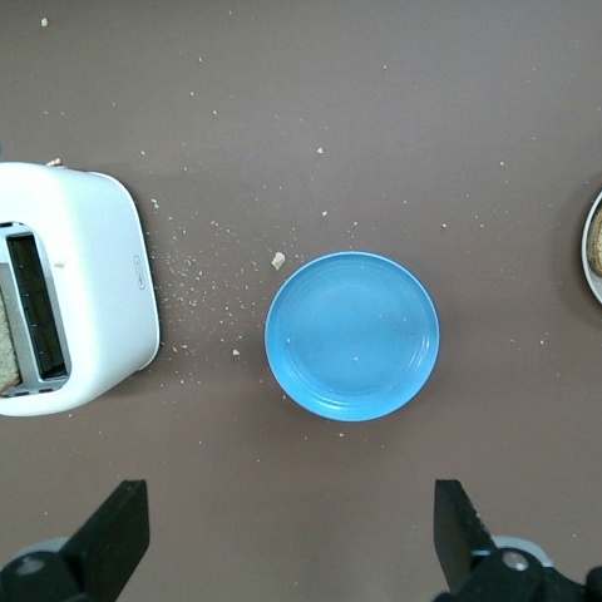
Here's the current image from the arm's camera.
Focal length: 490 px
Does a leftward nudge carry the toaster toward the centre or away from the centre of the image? away from the centre
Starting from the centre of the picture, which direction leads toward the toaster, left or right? left
